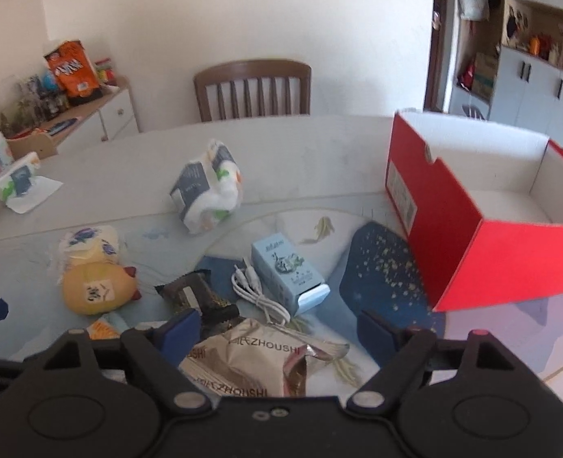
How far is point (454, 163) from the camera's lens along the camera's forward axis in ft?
1.183

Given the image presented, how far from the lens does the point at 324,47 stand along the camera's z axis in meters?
1.046

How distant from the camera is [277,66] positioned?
1039 mm

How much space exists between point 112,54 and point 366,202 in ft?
3.918

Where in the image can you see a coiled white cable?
[258,294]

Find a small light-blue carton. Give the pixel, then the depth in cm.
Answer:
(287, 275), 24.3 cm

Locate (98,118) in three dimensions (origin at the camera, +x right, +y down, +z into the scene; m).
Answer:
(-0.593, -0.365, 0.807)

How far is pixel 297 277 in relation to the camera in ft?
0.788

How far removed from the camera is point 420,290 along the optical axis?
26.2 centimetres

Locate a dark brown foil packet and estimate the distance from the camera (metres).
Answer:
(193, 296), 0.225 metres

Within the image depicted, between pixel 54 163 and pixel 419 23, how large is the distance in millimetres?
1385

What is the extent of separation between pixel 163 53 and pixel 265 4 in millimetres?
438

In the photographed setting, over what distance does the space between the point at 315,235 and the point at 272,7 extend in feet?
3.413

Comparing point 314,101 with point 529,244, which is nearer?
point 529,244

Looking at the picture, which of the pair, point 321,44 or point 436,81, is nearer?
point 321,44

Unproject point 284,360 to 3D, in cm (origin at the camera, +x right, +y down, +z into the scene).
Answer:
(0.2, 7.9, 17.0)

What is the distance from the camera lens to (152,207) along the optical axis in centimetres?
37.9

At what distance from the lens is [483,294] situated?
22.3 centimetres

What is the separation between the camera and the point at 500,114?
1.873 m

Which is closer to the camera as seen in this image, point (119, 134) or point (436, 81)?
point (119, 134)
